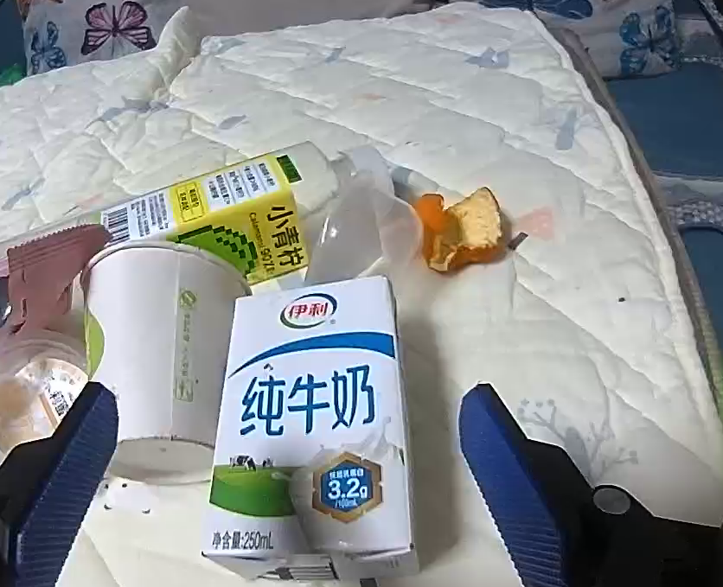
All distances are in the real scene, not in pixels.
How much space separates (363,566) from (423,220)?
16.0 cm

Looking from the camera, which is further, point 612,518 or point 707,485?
point 707,485

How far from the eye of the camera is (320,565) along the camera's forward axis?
15.1 cm

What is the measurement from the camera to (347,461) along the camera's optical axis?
15.9 centimetres

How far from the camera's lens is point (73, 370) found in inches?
8.29

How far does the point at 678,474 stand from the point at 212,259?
0.212 meters

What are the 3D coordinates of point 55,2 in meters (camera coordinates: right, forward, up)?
(-0.760, 1.041, 0.739)

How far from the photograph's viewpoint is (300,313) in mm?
202

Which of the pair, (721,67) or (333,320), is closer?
(333,320)

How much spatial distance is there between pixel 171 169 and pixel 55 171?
0.405 ft

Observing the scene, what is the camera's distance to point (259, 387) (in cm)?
18.2

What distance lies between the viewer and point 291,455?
0.164 metres

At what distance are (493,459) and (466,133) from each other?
0.286 metres

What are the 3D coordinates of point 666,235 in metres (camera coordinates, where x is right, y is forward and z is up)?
(0.177, 0.271, 0.029)

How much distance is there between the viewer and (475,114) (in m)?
0.365

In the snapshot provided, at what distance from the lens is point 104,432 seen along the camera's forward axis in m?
0.099

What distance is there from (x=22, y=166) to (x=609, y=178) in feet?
1.615

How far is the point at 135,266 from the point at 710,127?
1.049 m

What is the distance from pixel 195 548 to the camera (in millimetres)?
183

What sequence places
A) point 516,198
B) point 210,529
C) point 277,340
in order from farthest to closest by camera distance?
point 516,198, point 277,340, point 210,529

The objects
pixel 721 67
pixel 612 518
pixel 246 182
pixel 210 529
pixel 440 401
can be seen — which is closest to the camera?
pixel 612 518

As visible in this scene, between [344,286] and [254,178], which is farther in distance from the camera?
[254,178]

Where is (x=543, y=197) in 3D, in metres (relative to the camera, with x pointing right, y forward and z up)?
(0.106, 0.293, 0.053)
